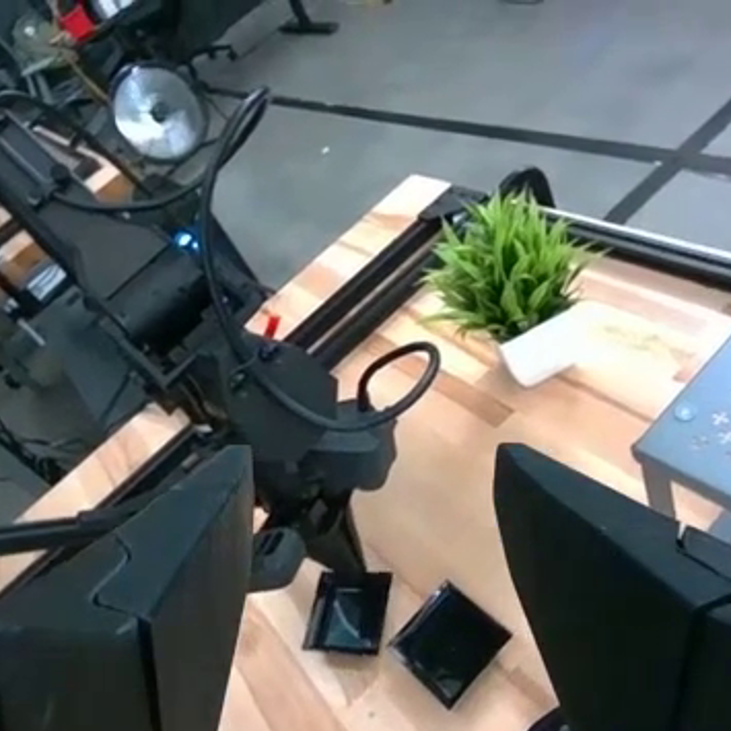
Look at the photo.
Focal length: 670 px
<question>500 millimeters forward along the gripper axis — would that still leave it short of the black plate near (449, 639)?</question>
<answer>nope</answer>
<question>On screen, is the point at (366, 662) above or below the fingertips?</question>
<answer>below</answer>
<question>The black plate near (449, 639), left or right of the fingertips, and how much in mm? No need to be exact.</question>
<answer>73 millimeters to the right</answer>
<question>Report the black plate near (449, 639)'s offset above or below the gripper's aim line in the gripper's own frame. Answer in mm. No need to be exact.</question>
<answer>278 millimeters down</answer>
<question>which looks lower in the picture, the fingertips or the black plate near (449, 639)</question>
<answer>the black plate near (449, 639)</answer>
